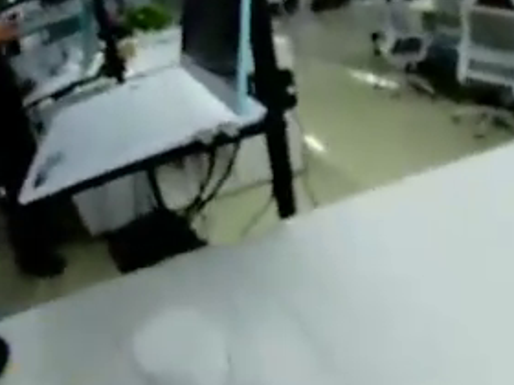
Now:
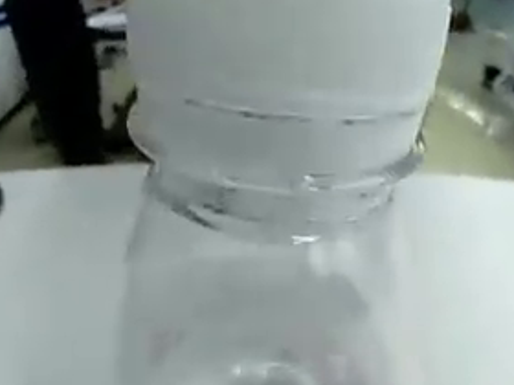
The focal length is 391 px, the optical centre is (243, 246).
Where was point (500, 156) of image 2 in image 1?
[407, 113]
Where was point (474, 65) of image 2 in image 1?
[361, 33]
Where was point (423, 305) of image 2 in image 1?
[328, 322]
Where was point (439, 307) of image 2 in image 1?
[341, 318]
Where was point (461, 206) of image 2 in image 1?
[349, 223]
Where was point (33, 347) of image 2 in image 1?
out of view
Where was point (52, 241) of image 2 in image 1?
[61, 366]
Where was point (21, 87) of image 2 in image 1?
out of view
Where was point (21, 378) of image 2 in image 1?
out of view
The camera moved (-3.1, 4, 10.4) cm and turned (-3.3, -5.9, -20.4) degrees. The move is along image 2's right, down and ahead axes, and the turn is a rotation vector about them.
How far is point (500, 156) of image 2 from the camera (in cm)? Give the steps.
Match in image 1: (407, 113)
Lens distortion: too large to triangulate
Estimated depth ≈ 225.9 cm
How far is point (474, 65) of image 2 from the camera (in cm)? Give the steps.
Match in image 1: (361, 33)
Lens distortion: too large to triangulate
Estimated depth ≈ 349.7 cm
